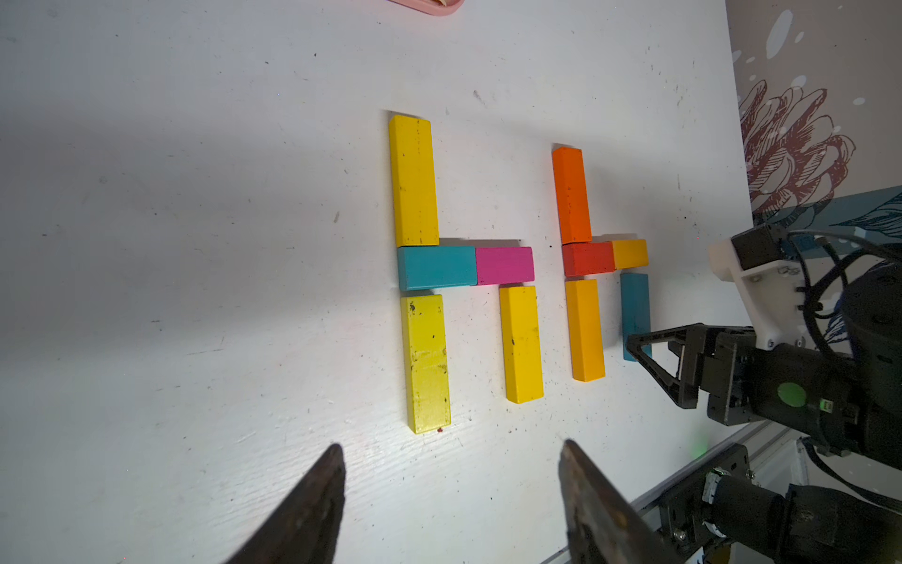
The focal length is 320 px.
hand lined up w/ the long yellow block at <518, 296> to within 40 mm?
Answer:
no
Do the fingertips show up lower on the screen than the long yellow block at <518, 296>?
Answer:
Yes.
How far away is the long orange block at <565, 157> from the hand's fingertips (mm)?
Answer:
290 mm, roughly.
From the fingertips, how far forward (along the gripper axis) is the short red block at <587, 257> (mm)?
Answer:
The short red block at <587, 257>: 221 mm.
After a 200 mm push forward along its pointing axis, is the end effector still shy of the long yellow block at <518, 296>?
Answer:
no
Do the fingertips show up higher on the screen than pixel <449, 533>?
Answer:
Yes.
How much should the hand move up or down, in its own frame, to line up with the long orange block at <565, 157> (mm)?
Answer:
For the arm to point straight at the long orange block at <565, 157>, its up/down shift in the tool frame is 46 mm up.
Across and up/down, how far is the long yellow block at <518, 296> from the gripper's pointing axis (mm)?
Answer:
Go 58 mm to the right and 45 mm down.
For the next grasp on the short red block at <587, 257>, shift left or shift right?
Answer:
From what I can see, right.
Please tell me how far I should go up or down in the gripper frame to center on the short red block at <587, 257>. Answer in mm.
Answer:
The TCP, moving up or down in the gripper frame to center on the short red block at <587, 257>, needs to go 35 mm down.
